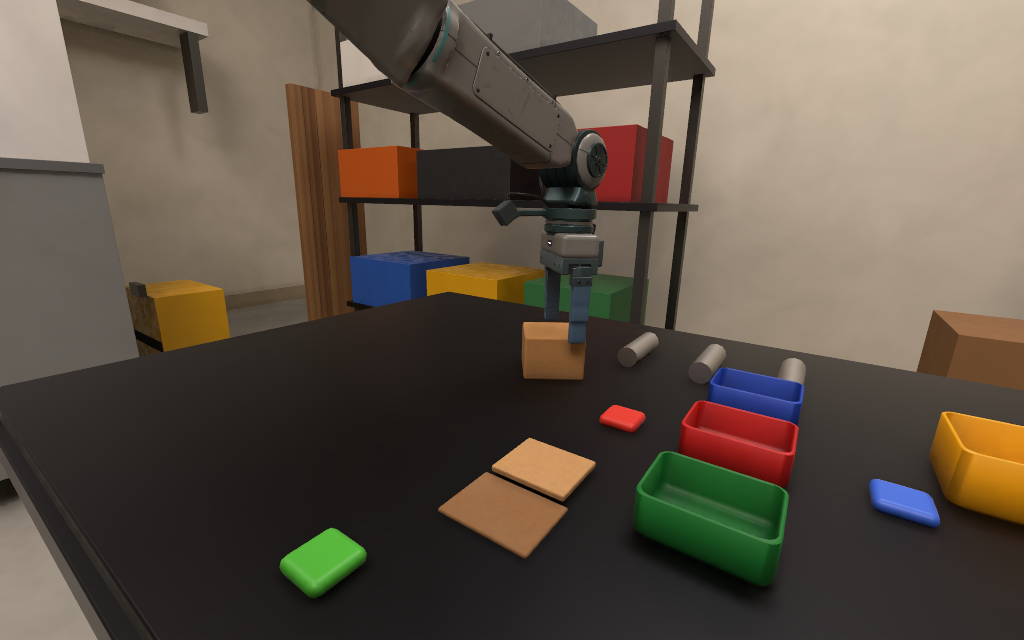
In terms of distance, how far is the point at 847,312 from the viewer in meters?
2.266

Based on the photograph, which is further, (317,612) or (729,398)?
(729,398)

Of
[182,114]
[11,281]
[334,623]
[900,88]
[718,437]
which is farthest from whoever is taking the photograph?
[182,114]

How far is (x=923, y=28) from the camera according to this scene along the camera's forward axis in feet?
6.288

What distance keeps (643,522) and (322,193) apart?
115.42 inches

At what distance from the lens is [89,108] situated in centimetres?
302.6

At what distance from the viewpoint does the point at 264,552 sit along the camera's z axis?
0.292m

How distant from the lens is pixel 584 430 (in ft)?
1.508

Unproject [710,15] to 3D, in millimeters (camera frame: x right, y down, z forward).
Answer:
(791, -1214, 1763)

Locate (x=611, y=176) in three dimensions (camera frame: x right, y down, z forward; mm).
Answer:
(362, -522, 1607)

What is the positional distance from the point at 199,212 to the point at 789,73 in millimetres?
4236

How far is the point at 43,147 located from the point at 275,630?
2.471 meters

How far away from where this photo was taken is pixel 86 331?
1.444m

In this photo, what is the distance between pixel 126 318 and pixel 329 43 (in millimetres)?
3635

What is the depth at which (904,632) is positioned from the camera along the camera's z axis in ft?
0.809

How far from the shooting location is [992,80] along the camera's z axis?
1834 millimetres

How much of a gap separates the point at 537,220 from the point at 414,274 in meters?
1.215

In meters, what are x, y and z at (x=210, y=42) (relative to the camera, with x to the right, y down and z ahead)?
(-2.403, -2.212, 3.526)

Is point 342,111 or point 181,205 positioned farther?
point 181,205

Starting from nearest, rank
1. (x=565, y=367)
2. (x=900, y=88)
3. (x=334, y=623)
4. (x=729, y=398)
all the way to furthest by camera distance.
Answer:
(x=334, y=623)
(x=729, y=398)
(x=565, y=367)
(x=900, y=88)

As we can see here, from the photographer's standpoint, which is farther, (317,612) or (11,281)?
(11,281)

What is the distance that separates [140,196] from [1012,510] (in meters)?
4.488

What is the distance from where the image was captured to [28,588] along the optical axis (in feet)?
3.664
